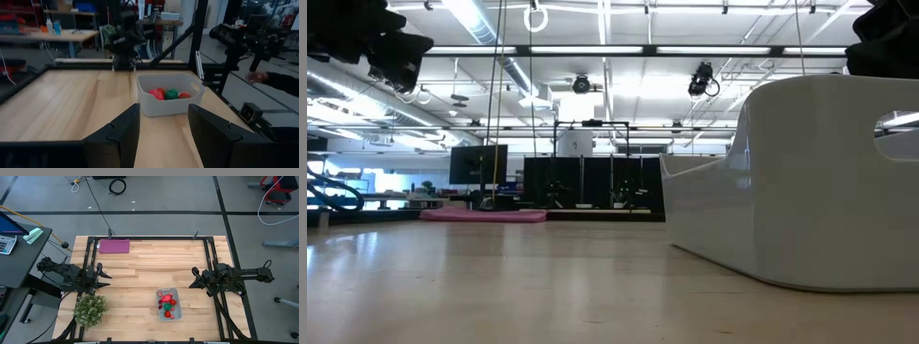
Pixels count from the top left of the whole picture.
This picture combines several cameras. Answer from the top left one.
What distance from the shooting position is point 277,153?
40 millimetres

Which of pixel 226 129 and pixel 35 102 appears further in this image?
pixel 35 102

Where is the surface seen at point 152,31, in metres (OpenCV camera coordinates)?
(0.006, -0.221, 0.622)

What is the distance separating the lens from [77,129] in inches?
15.07

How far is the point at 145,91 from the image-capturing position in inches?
21.29

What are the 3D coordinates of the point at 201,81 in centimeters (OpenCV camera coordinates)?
(23.1, -1.8, 68.9)

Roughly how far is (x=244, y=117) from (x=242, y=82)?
2942 millimetres

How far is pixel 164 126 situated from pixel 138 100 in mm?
141

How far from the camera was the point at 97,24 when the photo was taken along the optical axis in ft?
13.507

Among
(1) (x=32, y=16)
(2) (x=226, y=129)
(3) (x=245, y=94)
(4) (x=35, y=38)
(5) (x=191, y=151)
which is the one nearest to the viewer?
(2) (x=226, y=129)

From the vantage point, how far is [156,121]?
42.7 cm

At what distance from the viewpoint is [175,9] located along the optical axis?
4.062 metres

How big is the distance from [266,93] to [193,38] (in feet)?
8.234

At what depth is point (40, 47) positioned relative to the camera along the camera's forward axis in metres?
3.749

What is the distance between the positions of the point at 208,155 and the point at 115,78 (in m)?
0.643

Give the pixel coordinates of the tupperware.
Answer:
[170, 99]

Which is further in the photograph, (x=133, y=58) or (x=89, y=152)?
(x=133, y=58)

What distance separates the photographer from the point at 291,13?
386.2cm
